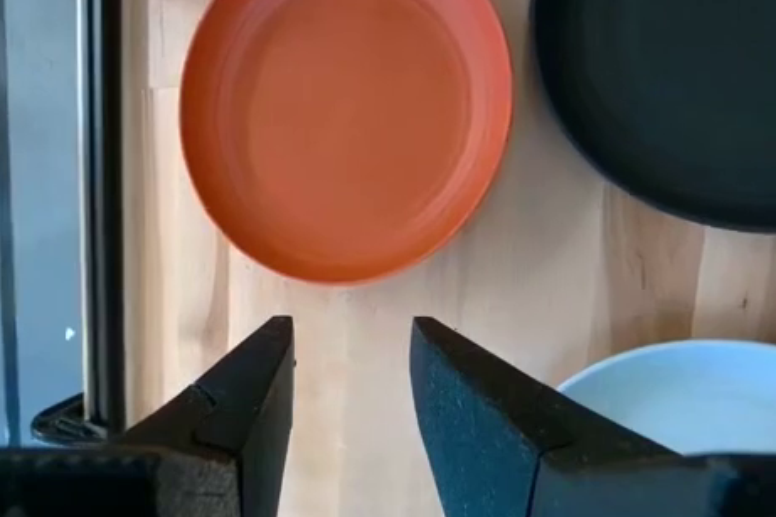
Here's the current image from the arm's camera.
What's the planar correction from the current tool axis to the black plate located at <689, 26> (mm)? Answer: Right: 163 millimetres and up: 66 millimetres
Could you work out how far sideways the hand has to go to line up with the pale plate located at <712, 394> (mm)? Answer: Right: 182 millimetres
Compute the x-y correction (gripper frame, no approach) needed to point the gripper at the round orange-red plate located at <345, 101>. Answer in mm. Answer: Right: 10 millimetres and up: 26 millimetres
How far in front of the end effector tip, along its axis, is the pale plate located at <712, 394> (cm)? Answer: Around 12 centimetres
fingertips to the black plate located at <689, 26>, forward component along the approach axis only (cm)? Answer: Around 17 centimetres
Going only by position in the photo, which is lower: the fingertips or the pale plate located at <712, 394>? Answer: The pale plate located at <712, 394>
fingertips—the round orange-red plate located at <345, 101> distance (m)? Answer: Around 0.24 metres
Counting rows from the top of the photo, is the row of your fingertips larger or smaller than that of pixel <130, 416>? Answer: Smaller
